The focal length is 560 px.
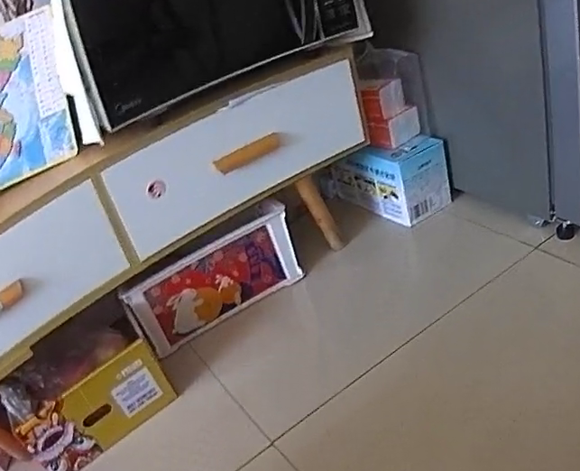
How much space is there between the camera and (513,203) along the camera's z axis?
40.68 inches

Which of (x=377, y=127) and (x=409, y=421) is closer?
(x=409, y=421)

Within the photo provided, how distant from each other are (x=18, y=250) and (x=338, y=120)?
0.595 meters

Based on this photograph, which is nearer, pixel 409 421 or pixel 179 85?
pixel 409 421

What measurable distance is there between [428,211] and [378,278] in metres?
0.228

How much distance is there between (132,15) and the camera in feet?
2.426

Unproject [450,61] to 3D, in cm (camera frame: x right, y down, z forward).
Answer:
(28.4, -33.8, 99.7)

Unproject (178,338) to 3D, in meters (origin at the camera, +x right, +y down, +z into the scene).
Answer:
(-0.216, 0.184, 1.029)

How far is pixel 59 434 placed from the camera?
0.814m

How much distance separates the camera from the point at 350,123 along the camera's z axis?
1027 mm

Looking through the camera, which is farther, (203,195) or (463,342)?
(203,195)

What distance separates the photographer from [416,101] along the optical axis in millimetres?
1122

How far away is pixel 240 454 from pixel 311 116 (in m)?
0.573

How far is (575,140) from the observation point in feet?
2.723

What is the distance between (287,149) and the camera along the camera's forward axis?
0.983 metres

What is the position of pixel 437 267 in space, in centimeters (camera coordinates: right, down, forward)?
(26.9, 5.8, 99.7)

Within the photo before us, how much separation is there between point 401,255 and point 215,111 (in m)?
0.453

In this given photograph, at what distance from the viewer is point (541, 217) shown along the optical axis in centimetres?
98.2

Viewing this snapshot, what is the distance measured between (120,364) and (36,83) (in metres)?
0.504

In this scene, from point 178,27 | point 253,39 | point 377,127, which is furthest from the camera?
point 377,127

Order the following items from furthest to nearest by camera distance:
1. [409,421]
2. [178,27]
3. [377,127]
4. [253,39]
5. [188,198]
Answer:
[377,127]
[188,198]
[253,39]
[178,27]
[409,421]

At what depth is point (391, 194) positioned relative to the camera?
1.152 meters

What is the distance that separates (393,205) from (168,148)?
511 mm
